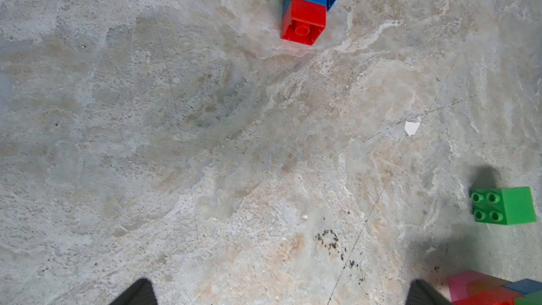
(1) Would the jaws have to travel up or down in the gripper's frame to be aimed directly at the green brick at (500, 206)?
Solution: down
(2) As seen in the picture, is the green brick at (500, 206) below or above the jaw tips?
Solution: above
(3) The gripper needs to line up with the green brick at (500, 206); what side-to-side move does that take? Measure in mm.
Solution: 212 mm right
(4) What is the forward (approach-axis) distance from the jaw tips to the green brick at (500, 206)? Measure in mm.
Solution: approximately 137 mm
